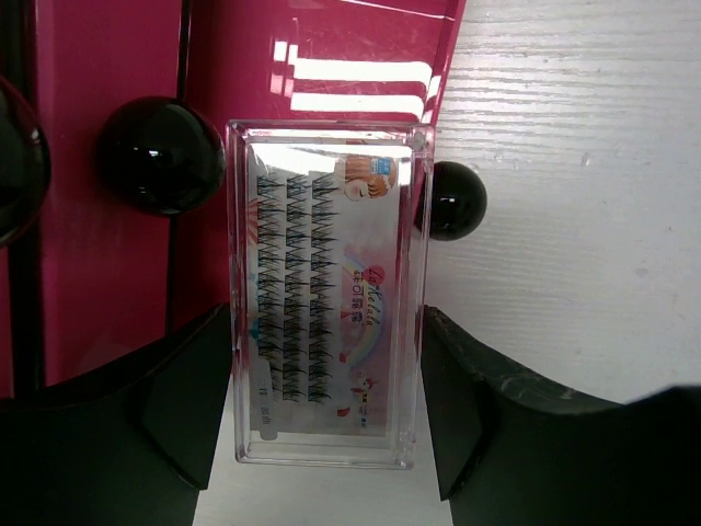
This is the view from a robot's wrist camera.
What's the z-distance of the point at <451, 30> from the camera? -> 173 mm
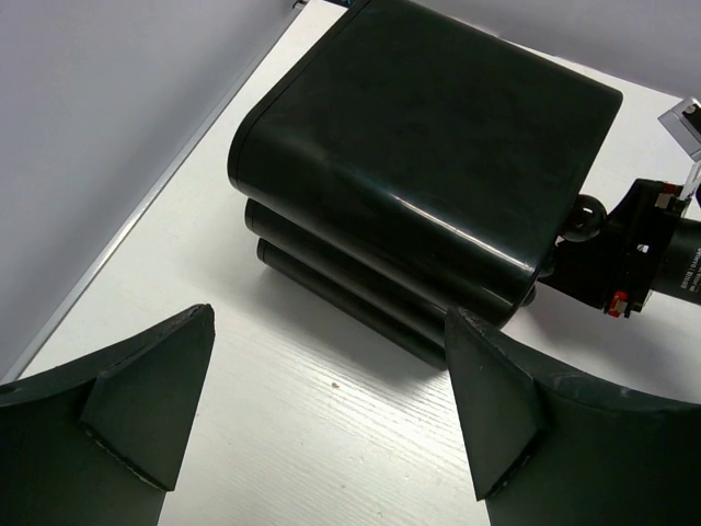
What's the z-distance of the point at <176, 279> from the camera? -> 411 mm
